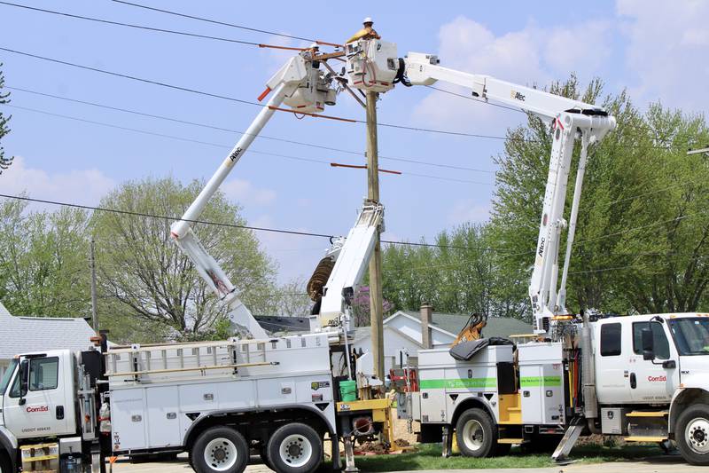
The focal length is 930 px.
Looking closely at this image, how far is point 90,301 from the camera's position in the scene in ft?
177

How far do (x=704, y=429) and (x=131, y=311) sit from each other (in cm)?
3953

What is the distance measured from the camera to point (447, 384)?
20219 mm

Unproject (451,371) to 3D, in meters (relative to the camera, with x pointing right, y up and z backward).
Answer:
(2.10, -2.92, -20.16)

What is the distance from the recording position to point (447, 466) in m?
18.5

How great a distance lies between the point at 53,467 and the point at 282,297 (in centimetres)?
5444

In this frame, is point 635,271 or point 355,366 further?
point 635,271

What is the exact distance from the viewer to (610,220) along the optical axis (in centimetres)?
3825

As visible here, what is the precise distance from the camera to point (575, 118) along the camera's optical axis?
18.8 meters

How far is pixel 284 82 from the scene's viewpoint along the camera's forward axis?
2050cm

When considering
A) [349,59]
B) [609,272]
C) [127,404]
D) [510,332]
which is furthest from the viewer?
[510,332]

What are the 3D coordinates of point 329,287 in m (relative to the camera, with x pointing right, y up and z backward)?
(-0.51, -1.02, -18.83)

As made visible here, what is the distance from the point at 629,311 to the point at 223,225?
22.1m

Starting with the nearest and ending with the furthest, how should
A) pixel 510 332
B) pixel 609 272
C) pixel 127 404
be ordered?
pixel 127 404 → pixel 609 272 → pixel 510 332

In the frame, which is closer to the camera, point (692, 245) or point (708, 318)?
point (708, 318)

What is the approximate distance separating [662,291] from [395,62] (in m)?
30.2

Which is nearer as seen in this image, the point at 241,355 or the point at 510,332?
the point at 241,355

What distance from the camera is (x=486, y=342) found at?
19.3 meters

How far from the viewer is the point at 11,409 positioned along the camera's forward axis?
17297 mm

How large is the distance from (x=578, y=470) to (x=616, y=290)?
2639 cm

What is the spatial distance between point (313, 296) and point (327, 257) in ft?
2.93

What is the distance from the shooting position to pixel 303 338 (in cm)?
1739

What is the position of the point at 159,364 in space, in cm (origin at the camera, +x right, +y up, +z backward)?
(-361, -236, -1722)
